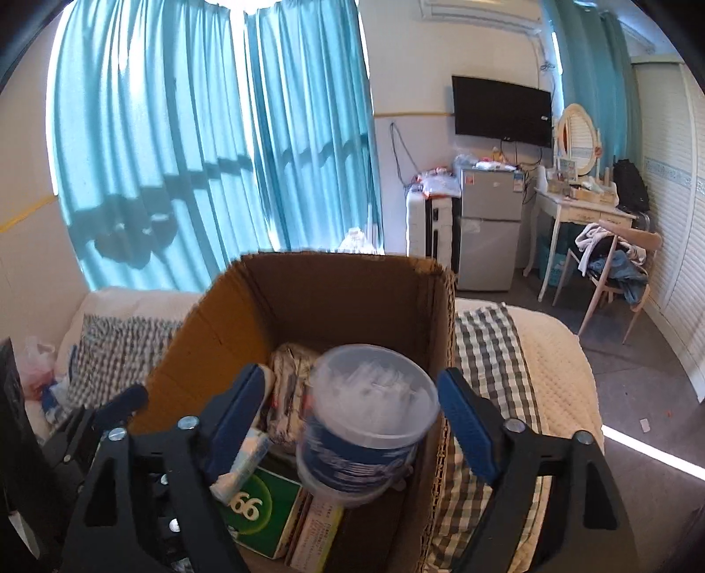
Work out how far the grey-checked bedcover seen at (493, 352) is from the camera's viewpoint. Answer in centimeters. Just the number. 31.8
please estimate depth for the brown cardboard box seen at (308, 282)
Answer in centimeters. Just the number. 28.5
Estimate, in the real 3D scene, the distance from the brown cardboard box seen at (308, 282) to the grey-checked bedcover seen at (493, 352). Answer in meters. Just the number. 0.250
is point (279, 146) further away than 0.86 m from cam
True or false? True
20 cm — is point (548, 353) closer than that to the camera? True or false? False
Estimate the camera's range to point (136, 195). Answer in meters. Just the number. 0.877
